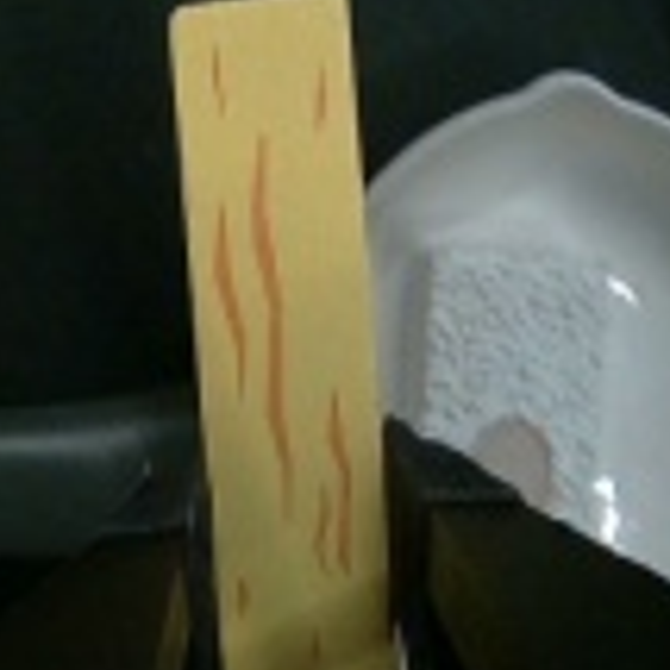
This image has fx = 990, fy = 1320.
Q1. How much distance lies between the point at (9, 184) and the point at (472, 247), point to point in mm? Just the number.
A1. 101

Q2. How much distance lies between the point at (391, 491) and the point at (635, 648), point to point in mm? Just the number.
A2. 48

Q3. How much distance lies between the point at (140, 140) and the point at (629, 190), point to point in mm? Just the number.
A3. 105

